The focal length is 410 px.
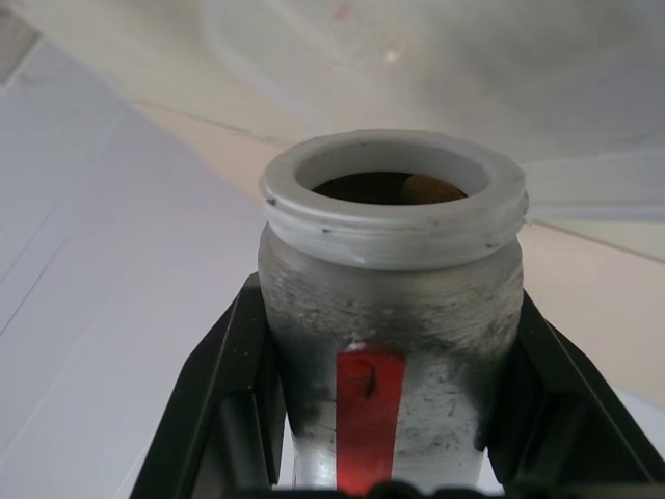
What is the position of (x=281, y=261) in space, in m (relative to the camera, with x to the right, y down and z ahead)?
(-0.008, 0.002, 0.062)

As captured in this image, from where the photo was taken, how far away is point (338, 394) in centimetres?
6.4

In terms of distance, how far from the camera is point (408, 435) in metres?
0.066

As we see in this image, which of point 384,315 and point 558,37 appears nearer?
point 384,315

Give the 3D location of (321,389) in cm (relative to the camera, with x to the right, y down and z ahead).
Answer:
(-0.2, 2.2, 6.5)

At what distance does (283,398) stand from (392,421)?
2.1cm

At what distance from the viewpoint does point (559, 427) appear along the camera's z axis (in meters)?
0.061

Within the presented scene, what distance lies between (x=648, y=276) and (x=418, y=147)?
192 millimetres

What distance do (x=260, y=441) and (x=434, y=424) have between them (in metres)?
0.028

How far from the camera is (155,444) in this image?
0.183 ft

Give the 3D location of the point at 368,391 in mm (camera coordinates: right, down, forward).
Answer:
(5, 21, 62)

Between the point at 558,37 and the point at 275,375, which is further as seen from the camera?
the point at 558,37

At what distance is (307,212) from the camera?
56 mm

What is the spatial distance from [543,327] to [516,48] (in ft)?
0.256

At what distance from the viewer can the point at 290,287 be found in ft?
0.201

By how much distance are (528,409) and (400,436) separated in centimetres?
2.1

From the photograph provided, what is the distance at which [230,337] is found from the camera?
6.6 centimetres

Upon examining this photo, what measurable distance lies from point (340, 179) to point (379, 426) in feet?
0.139

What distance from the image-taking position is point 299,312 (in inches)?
2.42

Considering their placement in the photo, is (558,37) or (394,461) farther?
(558,37)

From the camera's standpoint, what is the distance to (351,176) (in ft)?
0.242
